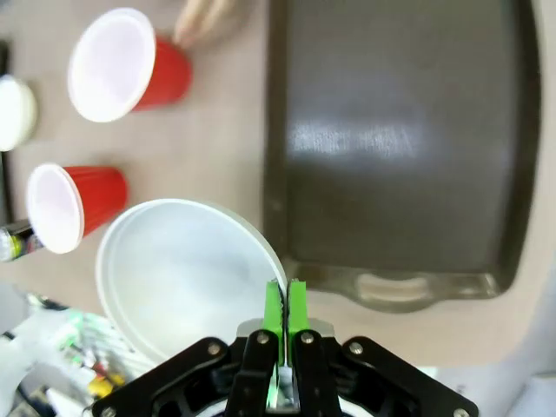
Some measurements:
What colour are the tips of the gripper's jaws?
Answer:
Bright green
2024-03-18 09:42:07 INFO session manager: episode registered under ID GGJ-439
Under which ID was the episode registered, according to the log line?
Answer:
GGJ-439
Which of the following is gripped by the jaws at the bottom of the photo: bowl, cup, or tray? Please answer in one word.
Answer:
Bowl
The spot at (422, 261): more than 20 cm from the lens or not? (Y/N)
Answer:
Y
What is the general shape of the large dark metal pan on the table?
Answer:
Rectangular with rounded corners
